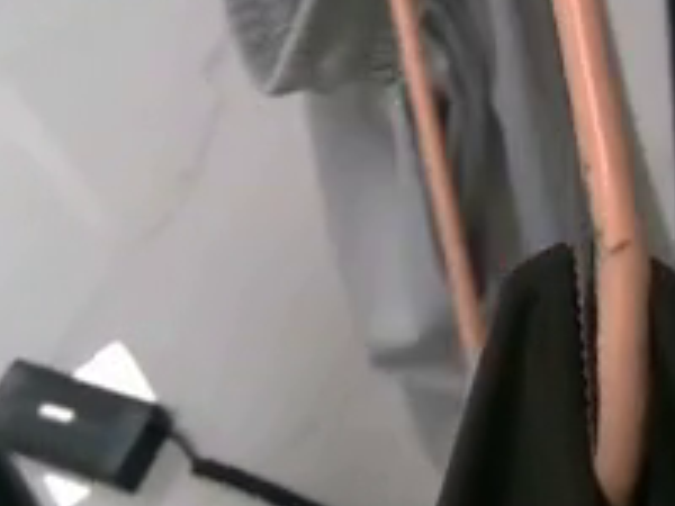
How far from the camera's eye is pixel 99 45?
1.616 meters

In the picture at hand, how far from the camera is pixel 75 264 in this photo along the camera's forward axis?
1.399 m

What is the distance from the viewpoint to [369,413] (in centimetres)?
119.3

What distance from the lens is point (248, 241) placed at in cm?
136.1

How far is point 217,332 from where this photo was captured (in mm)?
1298

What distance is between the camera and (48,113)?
1.562 m

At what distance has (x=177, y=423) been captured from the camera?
1245 millimetres

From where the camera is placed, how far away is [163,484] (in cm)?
121.0

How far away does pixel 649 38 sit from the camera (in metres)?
1.356
